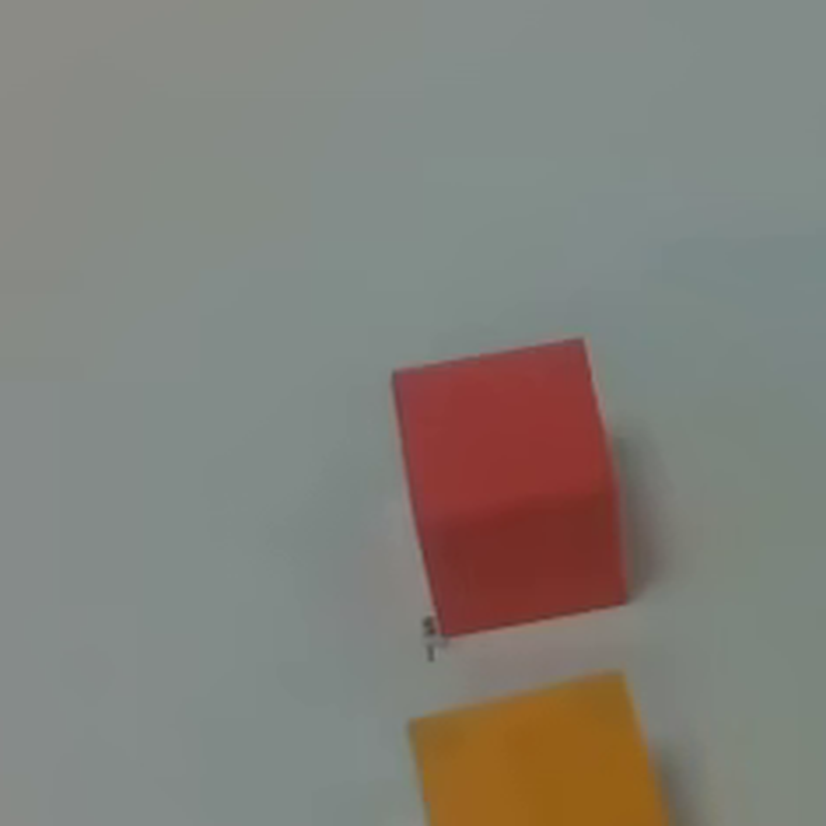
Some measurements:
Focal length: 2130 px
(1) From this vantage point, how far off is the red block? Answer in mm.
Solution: 418 millimeters
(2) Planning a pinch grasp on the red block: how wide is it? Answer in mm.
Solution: 40 millimeters
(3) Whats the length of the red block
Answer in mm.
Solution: 57 millimeters
